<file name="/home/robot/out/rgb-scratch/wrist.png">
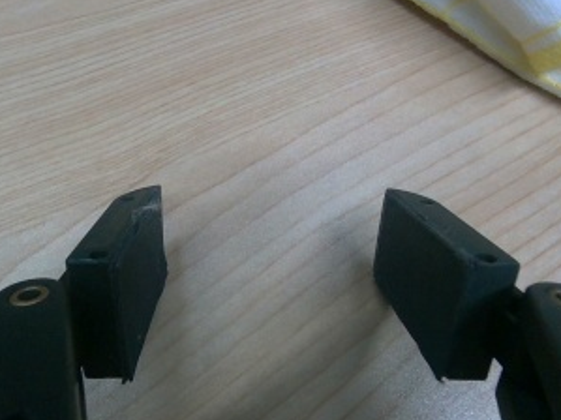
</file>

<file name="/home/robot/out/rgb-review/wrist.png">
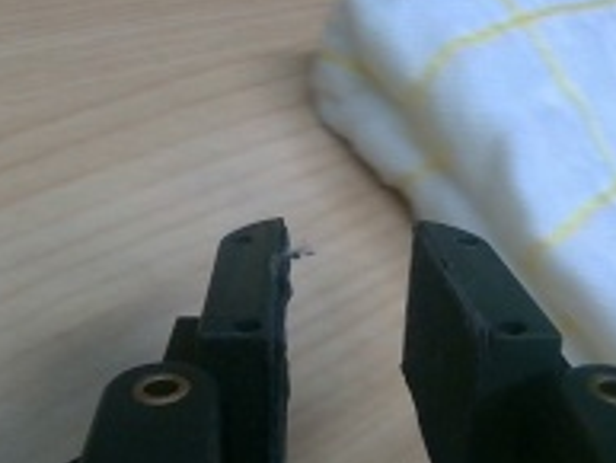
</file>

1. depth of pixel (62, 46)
162 mm
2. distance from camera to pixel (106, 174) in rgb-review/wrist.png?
145 mm
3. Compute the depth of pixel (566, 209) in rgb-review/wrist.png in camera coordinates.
148 mm
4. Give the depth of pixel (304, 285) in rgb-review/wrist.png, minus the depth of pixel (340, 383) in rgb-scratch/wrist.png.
50 mm
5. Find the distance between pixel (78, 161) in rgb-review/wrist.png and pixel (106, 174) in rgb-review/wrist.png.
7 mm
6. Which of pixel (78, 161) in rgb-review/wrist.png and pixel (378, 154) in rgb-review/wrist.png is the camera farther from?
pixel (378, 154) in rgb-review/wrist.png
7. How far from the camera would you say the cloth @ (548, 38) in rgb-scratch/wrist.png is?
129 mm
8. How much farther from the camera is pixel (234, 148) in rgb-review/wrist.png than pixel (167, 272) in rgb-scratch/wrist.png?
59 mm
